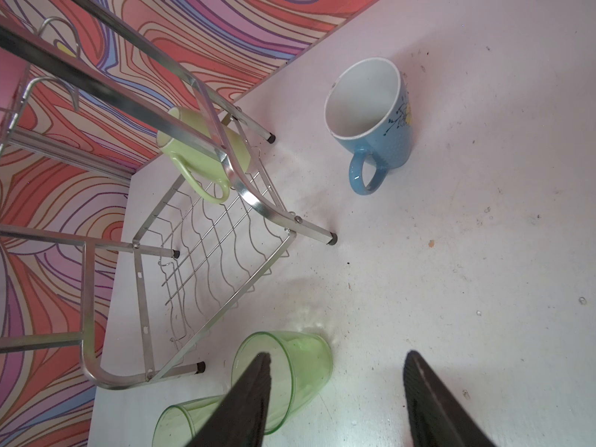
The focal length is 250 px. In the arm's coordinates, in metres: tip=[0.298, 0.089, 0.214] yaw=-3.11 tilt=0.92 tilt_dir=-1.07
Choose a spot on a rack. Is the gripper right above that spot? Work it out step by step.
Rack: at (218, 246)
Going straight down, the gripper lands at: (428, 330)
Error right in the picture: about -0.358 m
Error up in the picture: about 0.129 m
Picture right, in the arm's axes = (cos(yaw), sin(yaw)) = (cos(-3.11), sin(-3.11)) = (-1.000, -0.032)
Picture up, in the arm's axes = (-sin(yaw), cos(yaw)) = (0.032, -1.000)
Move = error right * picture right + error up * picture up = -0.358 * (-1.000, -0.032) + 0.129 * (0.032, -1.000) = (0.362, -0.118) m
Target = tip + move = (0.298, 0.089) + (0.362, -0.118) = (0.660, -0.029) m
Length of the move = sqrt(0.362^2 + (-0.118)^2) = 0.381 m
Lined up (within 0.02 m)? 0.381 >= 0.02, so no
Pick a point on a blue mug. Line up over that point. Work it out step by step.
Blue mug: at (367, 110)
Going straight down, the gripper lands at: (428, 330)
Error right in the picture: about -0.030 m
Error up in the picture: about 0.229 m
Picture right, in the arm's axes = (cos(yaw), sin(yaw)) = (cos(-3.11), sin(-3.11)) = (-1.000, -0.032)
Picture up, in the arm's axes = (-sin(yaw), cos(yaw)) = (0.032, -1.000)
Move = error right * picture right + error up * picture up = -0.030 * (-1.000, -0.032) + 0.229 * (0.032, -1.000) = (0.037, -0.228) m
Target = tip + move = (0.298, 0.089) + (0.037, -0.228) = (0.335, -0.139) m
Length of the move = sqrt(0.037^2 + (-0.228)^2) = 0.231 m
Already lined up (within 0.02 m)? 0.231 >= 0.02, so no
